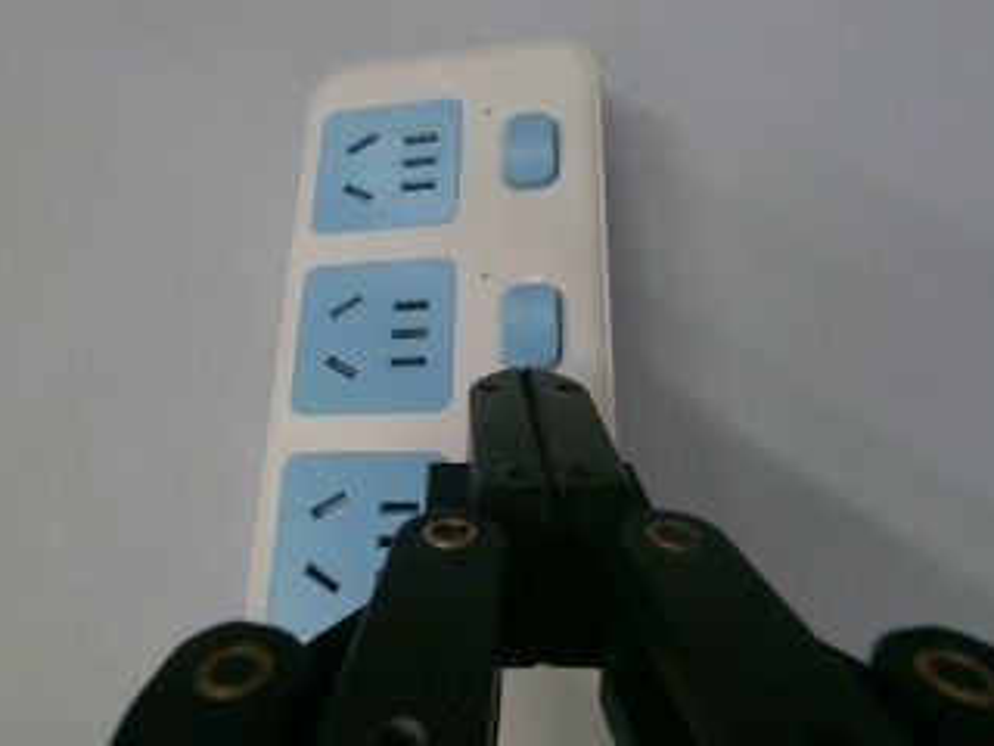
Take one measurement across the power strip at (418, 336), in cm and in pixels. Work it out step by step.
True span: about 6.9 cm
Edges: (284, 322), (611, 358)
Apparent span = sqrt((611 - 284)^2 + (358 - 322)^2) = 329 px
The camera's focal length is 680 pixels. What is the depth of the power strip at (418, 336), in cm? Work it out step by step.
Distance = focal length * true span / apparent span = 680 * 6.9 / 329 = 14.3 cm
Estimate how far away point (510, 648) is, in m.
0.076
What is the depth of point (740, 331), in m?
0.154
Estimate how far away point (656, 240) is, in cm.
16.5
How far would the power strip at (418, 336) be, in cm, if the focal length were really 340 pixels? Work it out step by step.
Distance = focal length * true span / apparent span = 340 * 6.9 / 329 = 7.1 cm
